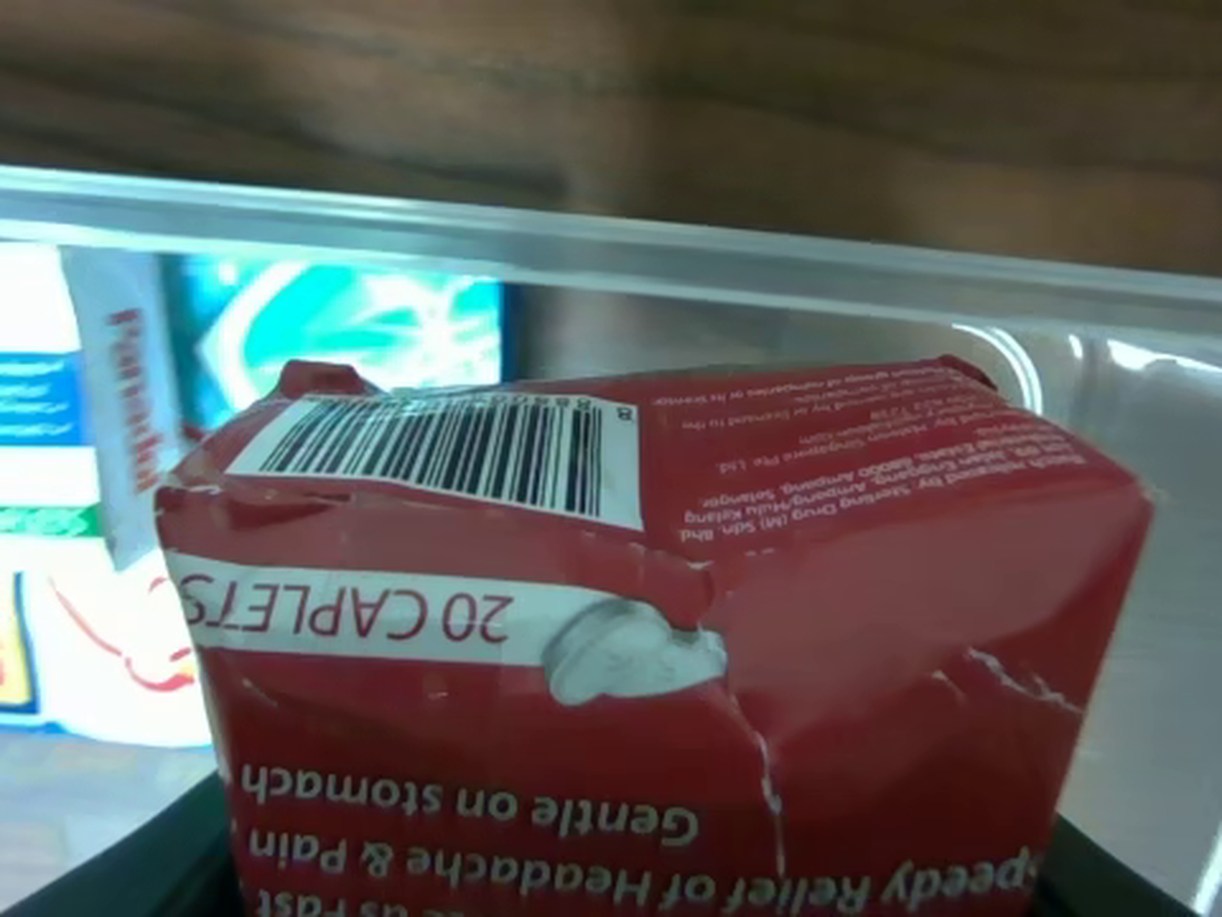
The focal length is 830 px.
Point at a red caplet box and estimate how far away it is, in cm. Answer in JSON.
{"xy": [653, 632], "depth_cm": 5.6}
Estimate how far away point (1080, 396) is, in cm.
17.1
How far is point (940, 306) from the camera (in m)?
0.167
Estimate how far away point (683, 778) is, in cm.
5.8
